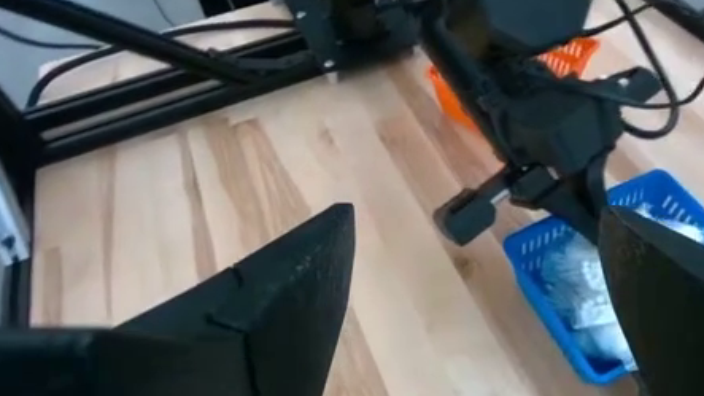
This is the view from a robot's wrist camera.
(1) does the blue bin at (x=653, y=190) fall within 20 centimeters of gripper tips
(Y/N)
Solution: N.
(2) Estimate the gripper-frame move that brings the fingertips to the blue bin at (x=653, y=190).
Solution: Right 17.0 centimeters, down 12.9 centimeters, forward 27.9 centimeters.
